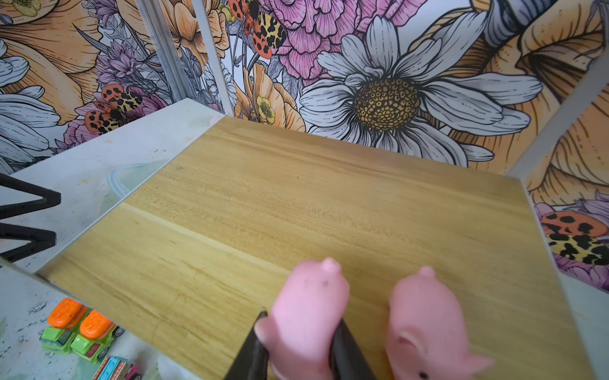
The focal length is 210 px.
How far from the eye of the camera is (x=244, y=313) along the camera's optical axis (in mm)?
114

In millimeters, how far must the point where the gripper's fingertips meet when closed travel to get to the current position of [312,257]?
43

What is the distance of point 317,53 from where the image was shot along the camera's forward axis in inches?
14.18

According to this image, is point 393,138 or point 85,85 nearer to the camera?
point 393,138

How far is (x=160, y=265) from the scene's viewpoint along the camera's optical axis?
13.3 centimetres

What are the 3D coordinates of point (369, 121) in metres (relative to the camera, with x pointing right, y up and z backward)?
(0.122, 0.129, -0.369)

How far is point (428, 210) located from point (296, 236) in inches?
3.84

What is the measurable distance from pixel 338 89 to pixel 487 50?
7.71 inches

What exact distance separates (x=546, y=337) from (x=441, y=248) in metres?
0.056

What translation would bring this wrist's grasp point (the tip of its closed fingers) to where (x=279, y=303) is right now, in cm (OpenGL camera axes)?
(-0.7, 1.3, 1.0)

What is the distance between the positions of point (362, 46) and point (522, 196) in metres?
0.268

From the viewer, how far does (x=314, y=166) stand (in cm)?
18.9

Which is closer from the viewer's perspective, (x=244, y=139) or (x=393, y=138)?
(x=244, y=139)

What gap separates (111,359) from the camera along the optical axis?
0.692 feet

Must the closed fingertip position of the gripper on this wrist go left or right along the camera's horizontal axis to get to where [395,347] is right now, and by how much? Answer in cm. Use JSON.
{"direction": "right", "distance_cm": 4.1}

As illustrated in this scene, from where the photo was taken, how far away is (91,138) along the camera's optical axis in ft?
1.882

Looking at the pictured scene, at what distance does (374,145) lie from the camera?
390mm

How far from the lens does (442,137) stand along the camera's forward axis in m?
0.312

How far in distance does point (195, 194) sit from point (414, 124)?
0.320m

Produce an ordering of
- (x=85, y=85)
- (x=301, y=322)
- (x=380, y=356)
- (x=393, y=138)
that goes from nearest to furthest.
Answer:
(x=301, y=322) → (x=380, y=356) → (x=393, y=138) → (x=85, y=85)

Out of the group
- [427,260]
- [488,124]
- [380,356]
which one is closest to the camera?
[380,356]

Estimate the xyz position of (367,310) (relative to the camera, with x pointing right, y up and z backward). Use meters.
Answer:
(0.037, -0.054, -0.113)

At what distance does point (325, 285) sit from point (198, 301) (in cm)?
7.8

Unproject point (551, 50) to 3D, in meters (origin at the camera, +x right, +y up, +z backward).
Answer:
(0.248, 0.139, -0.210)

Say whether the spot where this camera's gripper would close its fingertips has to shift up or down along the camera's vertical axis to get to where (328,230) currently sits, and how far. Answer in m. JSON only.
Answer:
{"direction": "up", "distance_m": 0.032}

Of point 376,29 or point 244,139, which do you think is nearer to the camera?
point 244,139

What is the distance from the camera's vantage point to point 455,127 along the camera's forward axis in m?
0.295
